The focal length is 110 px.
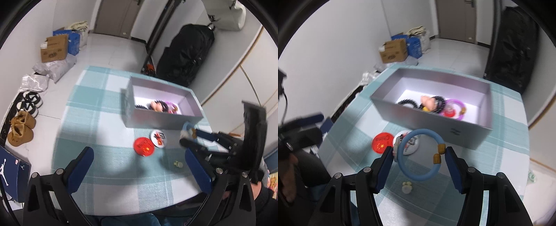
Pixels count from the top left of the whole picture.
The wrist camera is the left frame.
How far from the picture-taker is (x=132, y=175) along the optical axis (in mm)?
168

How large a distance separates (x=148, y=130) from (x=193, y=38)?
0.481 meters

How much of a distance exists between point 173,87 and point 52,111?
29.75 inches

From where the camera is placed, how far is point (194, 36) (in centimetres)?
33.9

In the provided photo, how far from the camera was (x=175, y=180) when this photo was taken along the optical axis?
18.4cm

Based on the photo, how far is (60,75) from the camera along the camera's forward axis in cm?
70.0

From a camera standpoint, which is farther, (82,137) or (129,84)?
(129,84)

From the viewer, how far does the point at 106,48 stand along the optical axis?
1293 mm

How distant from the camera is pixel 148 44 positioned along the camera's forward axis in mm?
1770

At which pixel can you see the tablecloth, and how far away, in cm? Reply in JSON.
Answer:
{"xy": [97, 108], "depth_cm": 22.1}

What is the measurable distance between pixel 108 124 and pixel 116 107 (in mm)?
49

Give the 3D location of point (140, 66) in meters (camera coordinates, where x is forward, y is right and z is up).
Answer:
(1.261, 0.028, 0.670)

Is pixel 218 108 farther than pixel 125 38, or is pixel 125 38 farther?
pixel 125 38

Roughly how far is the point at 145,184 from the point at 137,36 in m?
2.582

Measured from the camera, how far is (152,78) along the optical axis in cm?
36.3

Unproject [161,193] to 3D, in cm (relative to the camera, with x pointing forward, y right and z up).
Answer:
(16.0, 4.2, -13.9)

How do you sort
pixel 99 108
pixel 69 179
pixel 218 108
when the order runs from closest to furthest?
pixel 69 179 < pixel 99 108 < pixel 218 108

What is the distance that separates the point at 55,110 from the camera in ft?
1.911
